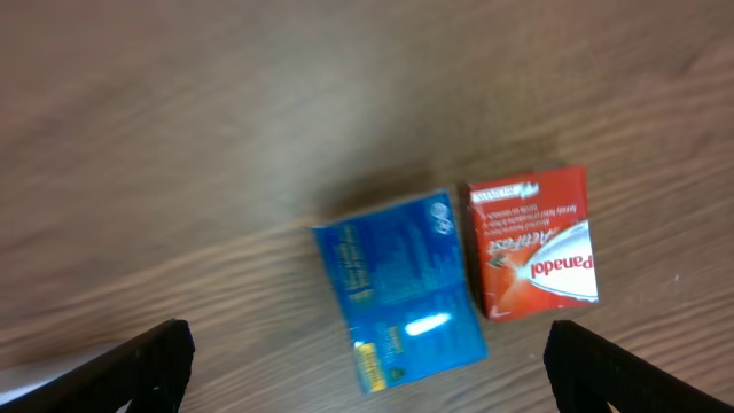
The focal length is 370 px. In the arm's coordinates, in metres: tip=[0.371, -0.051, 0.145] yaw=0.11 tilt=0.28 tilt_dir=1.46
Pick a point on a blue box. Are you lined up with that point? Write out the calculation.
Blue box: pixel (391, 248)
Going straight down, the gripper lands at: (351, 234)
Error right in the picture ≈ 0.023 m
Error up in the picture ≈ -0.008 m
Picture right, in the arm's axes = (cos(yaw), sin(yaw)) = (cos(0.11), sin(0.11)) = (0.994, 0.110)
Picture up, in the arm's axes = (-sin(yaw), cos(yaw)) = (-0.110, 0.994)
Move = error right × picture right + error up × picture up = 0.023 × (0.994, 0.110) + (-0.008) × (-0.110, 0.994) = (0.024, -0.005) m
Goal = tip + move = (0.371, -0.051) + (0.024, -0.005) = (0.395, -0.056) m
Distance to move = √(0.024² + (-0.005)²) = 0.025 m
Lined up (within 0.02 m)? 0.025 ≥ 0.02, so no
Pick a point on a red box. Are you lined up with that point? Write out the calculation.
Red box: pixel (529, 207)
Going straight down, the gripper lands at: (351, 234)
Error right in the picture ≈ 0.103 m
Error up in the picture ≈ 0.016 m
Picture right, in the arm's axes = (cos(yaw), sin(yaw)) = (cos(0.11), sin(0.11)) = (0.994, 0.110)
Picture up, in the arm's axes = (-sin(yaw), cos(yaw)) = (-0.110, 0.994)
Move = error right × picture right + error up × picture up = 0.103 × (0.994, 0.110) + 0.016 × (-0.110, 0.994) = (0.101, 0.027) m
Goal = tip + move = (0.371, -0.051) + (0.101, 0.027) = (0.472, -0.024) m
Distance to move = √(0.101² + 0.027²) = 0.105 m
Lined up (within 0.02 m)? 0.105 ≥ 0.02, so no
